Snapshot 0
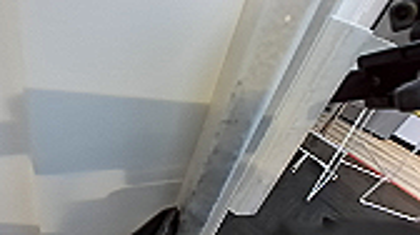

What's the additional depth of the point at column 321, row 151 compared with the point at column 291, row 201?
0.67 metres.

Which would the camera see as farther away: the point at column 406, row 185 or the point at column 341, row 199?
The point at column 406, row 185.

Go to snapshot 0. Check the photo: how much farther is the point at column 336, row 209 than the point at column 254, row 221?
0.29 metres.

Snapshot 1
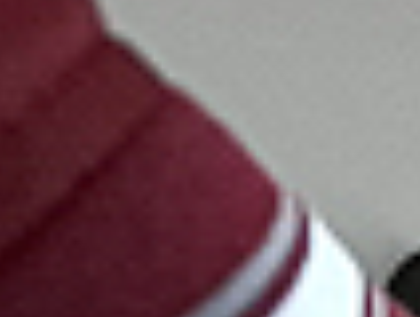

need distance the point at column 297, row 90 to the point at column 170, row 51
0.06 metres.

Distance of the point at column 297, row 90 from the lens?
0.33 metres.

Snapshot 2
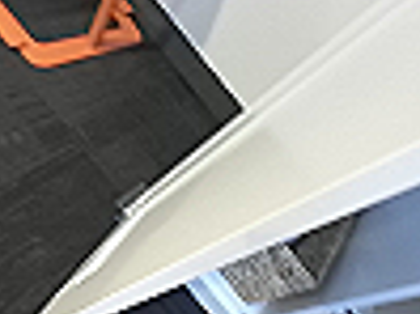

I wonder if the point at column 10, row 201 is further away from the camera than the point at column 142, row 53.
Nope.

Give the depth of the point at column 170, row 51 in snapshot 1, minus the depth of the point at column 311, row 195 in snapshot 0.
-1.34 metres.

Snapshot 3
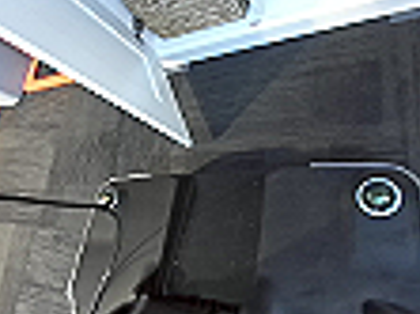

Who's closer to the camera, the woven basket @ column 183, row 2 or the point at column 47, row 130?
The woven basket @ column 183, row 2.

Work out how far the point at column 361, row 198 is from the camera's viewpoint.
0.49 metres.

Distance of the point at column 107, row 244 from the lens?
0.71 metres.

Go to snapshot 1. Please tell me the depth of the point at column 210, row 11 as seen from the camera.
0.34 metres.

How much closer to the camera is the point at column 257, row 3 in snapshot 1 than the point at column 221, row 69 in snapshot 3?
0.73 metres.

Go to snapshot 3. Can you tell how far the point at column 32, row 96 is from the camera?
1.58 metres.

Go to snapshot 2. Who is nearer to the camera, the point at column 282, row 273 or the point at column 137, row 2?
The point at column 282, row 273.

